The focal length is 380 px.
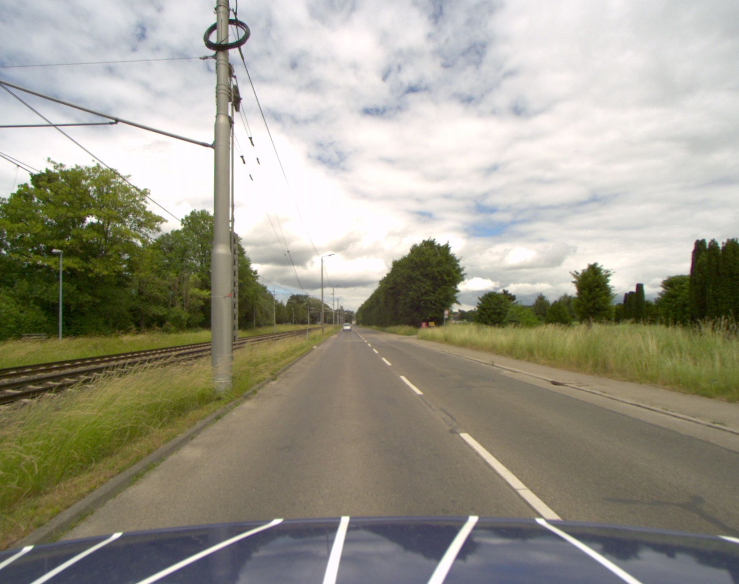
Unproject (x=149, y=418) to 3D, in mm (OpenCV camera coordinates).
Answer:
(-3148, 1807, 5090)

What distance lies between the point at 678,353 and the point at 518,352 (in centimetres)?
589

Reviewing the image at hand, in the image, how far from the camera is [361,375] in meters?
12.1

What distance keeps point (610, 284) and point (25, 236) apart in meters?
40.9

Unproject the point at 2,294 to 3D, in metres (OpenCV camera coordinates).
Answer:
(-25.99, 0.15, 25.37)

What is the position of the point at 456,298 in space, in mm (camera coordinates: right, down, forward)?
(12184, 1052, 54693)

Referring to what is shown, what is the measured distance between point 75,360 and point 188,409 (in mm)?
17785

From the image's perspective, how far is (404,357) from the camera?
17989 mm

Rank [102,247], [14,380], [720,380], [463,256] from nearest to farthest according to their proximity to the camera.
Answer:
1. [720,380]
2. [14,380]
3. [102,247]
4. [463,256]

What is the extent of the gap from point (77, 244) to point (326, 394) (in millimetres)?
30084

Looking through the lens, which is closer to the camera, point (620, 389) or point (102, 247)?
point (620, 389)

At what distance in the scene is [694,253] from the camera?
59.6 ft

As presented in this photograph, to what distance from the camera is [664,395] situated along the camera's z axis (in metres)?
8.40

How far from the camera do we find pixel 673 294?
1150 inches

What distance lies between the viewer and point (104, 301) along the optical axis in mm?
32694

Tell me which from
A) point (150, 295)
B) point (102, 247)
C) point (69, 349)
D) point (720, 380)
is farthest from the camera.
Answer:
point (150, 295)

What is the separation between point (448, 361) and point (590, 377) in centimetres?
614

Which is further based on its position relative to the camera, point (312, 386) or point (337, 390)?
point (312, 386)

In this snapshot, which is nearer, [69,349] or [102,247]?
[69,349]

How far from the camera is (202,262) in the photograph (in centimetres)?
5339

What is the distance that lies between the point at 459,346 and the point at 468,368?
411 inches

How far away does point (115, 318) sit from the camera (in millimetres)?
37863

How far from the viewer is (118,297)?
32154 mm
